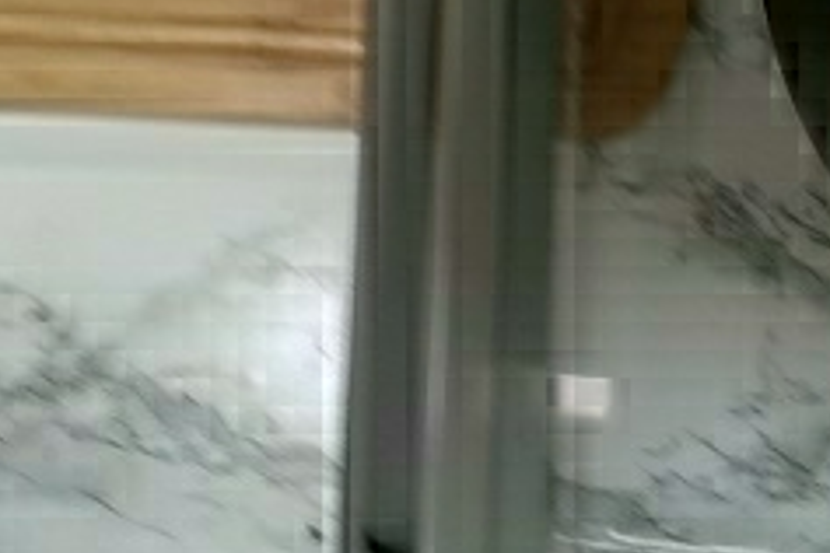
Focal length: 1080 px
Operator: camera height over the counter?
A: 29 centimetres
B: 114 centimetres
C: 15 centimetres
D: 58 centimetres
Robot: A
